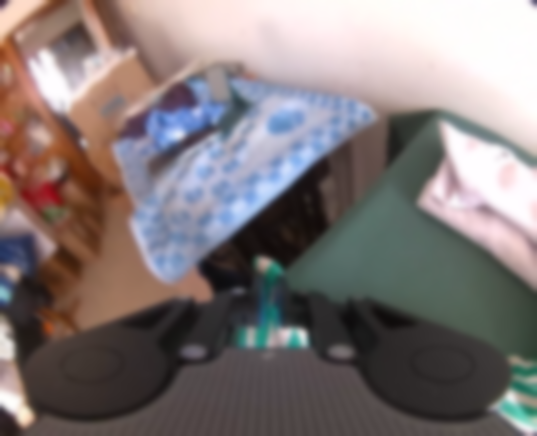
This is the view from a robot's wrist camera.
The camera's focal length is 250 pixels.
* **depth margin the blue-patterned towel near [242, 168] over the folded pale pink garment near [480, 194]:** 19.7 centimeters
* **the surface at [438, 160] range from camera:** 26.7 centimeters
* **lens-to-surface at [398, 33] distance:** 30.8 centimeters
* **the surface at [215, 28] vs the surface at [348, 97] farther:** The surface at [215, 28]
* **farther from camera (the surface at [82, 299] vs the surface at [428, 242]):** The surface at [82, 299]
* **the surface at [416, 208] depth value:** 23.8 centimeters
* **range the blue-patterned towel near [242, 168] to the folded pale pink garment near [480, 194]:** 33.0 centimeters
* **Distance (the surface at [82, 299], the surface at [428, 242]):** 187.0 centimeters
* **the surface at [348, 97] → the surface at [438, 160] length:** 32.4 centimeters
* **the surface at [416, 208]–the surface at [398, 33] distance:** 33.4 centimeters
